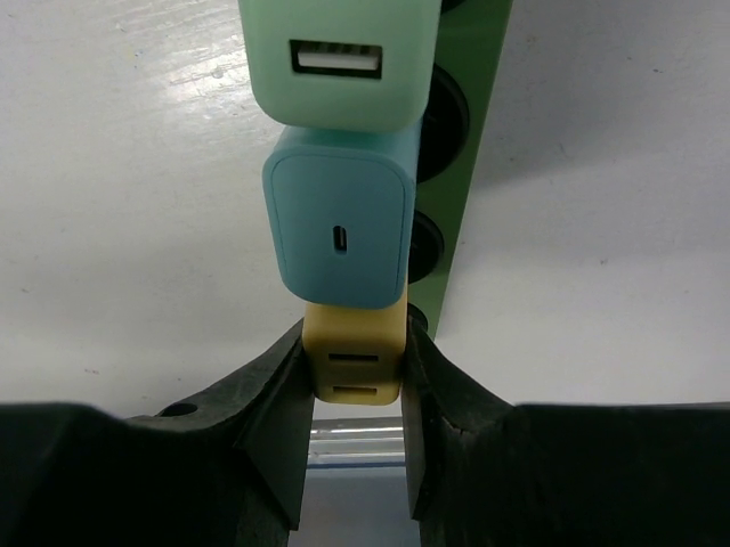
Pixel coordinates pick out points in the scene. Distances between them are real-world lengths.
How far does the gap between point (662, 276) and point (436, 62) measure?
0.142 metres

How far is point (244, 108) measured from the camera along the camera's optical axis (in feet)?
0.438

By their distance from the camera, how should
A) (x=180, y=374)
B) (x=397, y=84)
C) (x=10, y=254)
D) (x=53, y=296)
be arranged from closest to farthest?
(x=397, y=84) → (x=10, y=254) → (x=53, y=296) → (x=180, y=374)

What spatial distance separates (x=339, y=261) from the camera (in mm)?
86

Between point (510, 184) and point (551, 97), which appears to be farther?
point (510, 184)

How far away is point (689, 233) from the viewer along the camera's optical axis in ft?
0.535

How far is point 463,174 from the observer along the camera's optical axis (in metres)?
0.120

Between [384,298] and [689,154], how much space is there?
0.376 feet

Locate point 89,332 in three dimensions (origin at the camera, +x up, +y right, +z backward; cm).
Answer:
(-3.2, -14.9, -23.3)

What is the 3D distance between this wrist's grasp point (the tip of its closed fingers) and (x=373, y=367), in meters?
0.051

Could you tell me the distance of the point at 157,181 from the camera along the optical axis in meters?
0.156

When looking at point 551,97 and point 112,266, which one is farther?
point 112,266

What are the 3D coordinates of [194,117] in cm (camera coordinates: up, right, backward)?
(4.7, -5.5, -13.7)

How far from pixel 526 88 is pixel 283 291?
126mm

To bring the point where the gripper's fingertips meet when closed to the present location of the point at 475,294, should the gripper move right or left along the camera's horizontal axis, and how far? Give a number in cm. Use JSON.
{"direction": "right", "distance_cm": 4.9}

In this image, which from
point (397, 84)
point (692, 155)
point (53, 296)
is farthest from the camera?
point (53, 296)

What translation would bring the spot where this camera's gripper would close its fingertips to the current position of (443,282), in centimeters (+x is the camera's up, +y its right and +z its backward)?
(1.5, 2.9, -0.6)

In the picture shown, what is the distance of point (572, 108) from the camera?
0.129 meters

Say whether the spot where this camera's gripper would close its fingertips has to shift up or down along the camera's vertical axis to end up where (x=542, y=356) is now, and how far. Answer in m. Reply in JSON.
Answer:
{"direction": "down", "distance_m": 0.025}

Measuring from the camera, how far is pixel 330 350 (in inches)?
4.35

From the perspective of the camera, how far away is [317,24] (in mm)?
56

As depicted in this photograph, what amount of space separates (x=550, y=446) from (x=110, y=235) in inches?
7.45

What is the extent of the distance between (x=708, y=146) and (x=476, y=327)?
0.377 feet

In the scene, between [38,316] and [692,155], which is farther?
[38,316]

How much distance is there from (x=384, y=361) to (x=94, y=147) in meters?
0.122

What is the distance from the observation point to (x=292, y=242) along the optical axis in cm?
8.3

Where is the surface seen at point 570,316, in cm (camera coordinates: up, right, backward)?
(-2.1, 9.0, -20.4)
